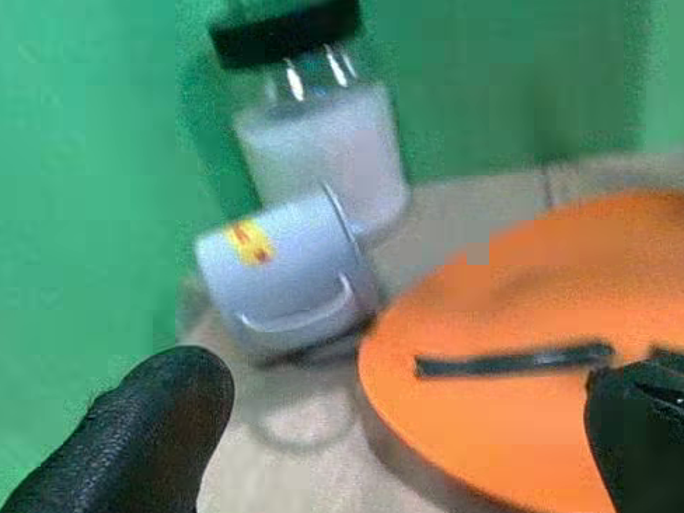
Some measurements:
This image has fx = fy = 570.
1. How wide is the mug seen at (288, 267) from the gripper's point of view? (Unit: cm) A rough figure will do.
8 cm
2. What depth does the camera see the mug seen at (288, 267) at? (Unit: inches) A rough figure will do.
12 in
